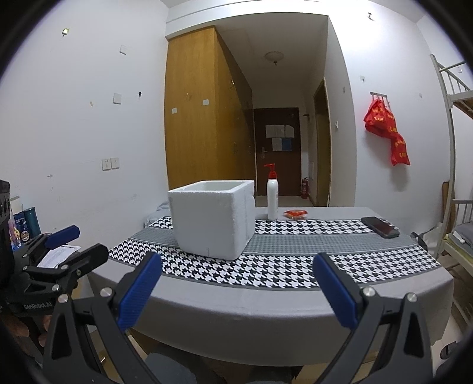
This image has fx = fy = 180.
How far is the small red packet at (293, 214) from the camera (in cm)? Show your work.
Real size ≈ 8.7 cm
Endpoints: (283, 214), (306, 214)
Size in the image = 306 - 283 = 23 px
Distance from the camera = focal length · real size / size in the image = 180 · 8.7 / 23 = 68.1 cm
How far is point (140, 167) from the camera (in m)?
1.43
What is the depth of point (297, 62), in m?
2.22
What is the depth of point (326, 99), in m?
1.91
